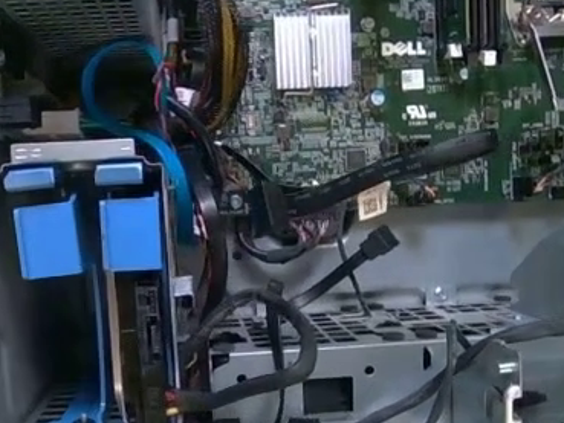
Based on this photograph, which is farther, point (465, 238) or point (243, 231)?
point (465, 238)

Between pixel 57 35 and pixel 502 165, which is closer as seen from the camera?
pixel 57 35

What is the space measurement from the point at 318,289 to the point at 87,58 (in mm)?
175

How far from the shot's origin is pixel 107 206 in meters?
0.212

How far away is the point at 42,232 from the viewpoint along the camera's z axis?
0.685ft

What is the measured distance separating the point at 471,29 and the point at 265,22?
11.5 cm

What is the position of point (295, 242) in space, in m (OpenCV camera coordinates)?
(0.007, 0.018, 0.360)

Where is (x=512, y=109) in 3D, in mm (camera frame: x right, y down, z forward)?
(136, -60, 380)

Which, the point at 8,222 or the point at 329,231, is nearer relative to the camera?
the point at 8,222

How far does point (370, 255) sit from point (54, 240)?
0.604 ft

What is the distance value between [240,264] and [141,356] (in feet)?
0.496

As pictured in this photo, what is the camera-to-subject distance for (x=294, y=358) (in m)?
0.281

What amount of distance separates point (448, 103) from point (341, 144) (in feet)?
0.224

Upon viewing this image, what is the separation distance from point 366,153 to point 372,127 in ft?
0.051

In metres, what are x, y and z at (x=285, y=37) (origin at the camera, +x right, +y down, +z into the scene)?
(0.001, -0.098, 0.352)

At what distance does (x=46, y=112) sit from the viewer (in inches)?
10.18

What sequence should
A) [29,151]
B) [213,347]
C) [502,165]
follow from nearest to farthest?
[29,151]
[213,347]
[502,165]

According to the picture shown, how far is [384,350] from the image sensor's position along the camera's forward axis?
28.8 centimetres

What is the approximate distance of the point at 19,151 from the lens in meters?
0.208

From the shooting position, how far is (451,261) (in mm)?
388

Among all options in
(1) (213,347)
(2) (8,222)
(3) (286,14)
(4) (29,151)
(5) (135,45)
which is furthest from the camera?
(3) (286,14)

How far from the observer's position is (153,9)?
0.255m

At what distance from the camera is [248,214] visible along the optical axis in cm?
35.7
